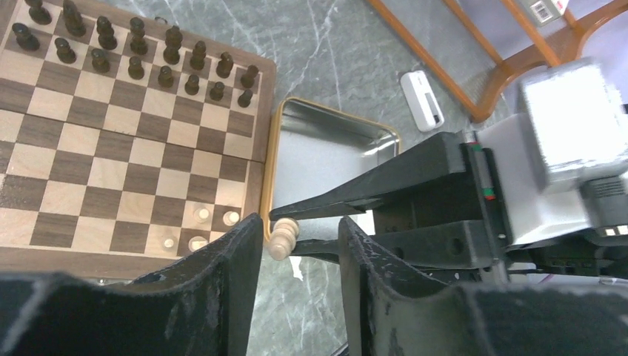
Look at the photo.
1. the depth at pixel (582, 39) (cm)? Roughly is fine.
52 centimeters
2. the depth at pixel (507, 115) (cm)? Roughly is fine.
69 centimeters
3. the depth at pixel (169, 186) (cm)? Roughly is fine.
34 centimeters
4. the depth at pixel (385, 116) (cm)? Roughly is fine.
53 centimeters
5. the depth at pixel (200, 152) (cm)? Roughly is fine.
36 centimeters
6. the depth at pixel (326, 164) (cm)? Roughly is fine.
46 centimeters
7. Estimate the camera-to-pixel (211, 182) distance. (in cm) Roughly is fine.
36 centimeters
